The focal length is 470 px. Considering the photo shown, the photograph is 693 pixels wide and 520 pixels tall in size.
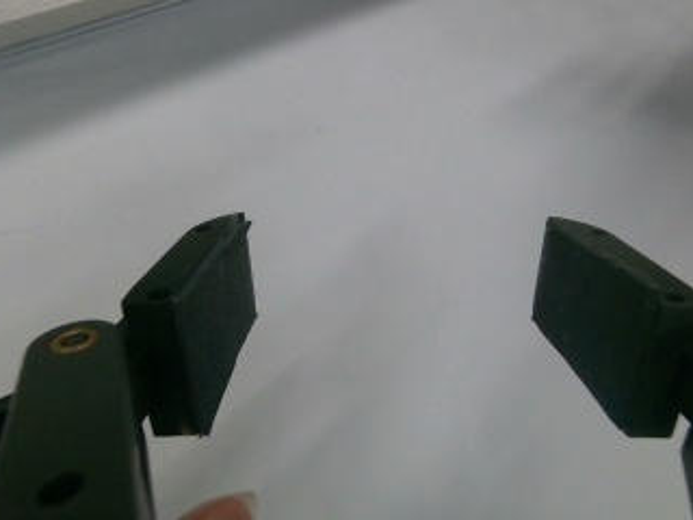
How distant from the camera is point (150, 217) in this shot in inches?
6.69

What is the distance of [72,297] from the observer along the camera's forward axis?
152 millimetres

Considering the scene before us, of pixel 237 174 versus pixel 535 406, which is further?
pixel 237 174

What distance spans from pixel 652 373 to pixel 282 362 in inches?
4.18

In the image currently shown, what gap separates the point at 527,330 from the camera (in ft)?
0.57

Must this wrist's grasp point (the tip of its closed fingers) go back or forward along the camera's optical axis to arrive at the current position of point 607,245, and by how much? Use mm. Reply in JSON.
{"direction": "back", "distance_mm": 19}

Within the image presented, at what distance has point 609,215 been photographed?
209 mm

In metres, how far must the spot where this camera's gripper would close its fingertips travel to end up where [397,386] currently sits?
0.07

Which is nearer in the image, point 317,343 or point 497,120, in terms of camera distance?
point 317,343

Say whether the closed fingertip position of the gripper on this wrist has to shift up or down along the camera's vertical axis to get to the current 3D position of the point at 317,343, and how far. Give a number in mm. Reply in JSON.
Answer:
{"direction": "down", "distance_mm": 32}

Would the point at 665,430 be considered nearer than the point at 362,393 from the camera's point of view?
Yes

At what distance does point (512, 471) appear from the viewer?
147 millimetres

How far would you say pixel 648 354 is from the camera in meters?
0.07

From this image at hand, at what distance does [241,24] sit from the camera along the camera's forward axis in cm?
22.9

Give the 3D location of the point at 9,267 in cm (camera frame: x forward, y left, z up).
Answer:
(15.3, 10.7, -0.2)

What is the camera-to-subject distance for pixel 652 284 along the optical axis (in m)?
0.07

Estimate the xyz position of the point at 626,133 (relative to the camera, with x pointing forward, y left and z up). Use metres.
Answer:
(0.239, -0.147, 0.066)

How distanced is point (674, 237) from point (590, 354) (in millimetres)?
162

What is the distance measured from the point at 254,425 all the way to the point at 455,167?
0.444ft

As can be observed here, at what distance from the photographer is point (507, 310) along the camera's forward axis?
0.18 m

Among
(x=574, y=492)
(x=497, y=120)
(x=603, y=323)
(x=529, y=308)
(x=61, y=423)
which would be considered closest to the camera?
(x=61, y=423)

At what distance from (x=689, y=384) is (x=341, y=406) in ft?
0.33

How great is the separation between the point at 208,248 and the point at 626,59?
28.9 centimetres

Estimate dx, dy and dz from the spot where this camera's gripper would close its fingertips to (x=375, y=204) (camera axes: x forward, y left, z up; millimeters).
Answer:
(83, -3, 18)

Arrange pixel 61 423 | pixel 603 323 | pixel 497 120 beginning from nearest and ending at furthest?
pixel 61 423
pixel 603 323
pixel 497 120

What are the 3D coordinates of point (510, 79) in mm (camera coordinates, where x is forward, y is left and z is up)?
(242, -86, 95)
